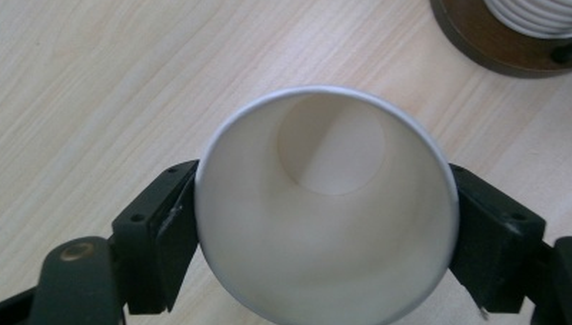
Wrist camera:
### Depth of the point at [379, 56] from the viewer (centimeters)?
around 17.0cm

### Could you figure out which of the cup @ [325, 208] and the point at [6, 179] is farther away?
the point at [6, 179]

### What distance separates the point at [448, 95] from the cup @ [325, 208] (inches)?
around 3.9in

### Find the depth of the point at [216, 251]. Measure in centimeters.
around 8.8cm

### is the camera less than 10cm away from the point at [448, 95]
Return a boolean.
false

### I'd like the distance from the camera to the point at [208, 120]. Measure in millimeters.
around 174mm

